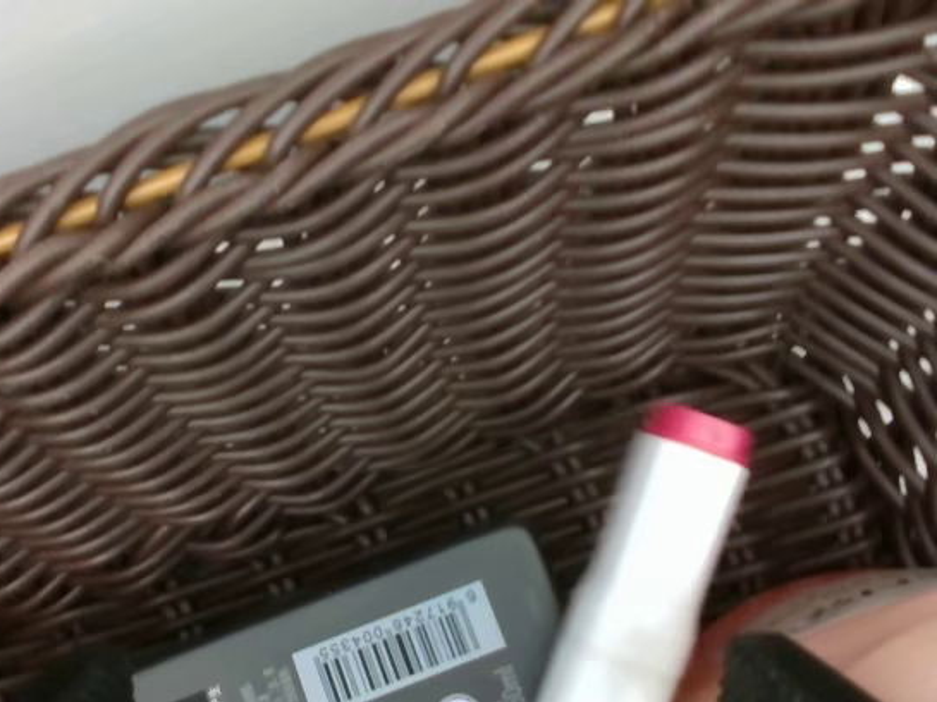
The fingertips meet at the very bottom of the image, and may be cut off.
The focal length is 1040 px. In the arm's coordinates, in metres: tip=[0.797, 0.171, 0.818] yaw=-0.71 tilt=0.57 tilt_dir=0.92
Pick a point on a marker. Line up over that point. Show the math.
Marker: at (619, 639)
Where the gripper would land: (427, 653)
Error right in the image ≈ 0.029 m
Error up in the image ≈ 0.002 m
Image right, in the arm's axes = (cos(yaw), sin(yaw)) = (cos(-0.71), sin(-0.71)) = (0.758, -0.652)
Image up, in the arm's axes = (-sin(yaw), cos(yaw)) = (0.652, 0.758)
Move = error right × image right + error up × image up = 0.029 × (0.758, -0.652) + 0.002 × (0.652, 0.758) = (0.023, -0.017) m
New position = tip + move = (0.797, 0.171) + (0.023, -0.017) = (0.820, 0.154) m
Length of the move = √(0.023² + (-0.017)²) = 0.029 m
Lined up already (within 0.02 m)? 0.029 ≥ 0.02, so no
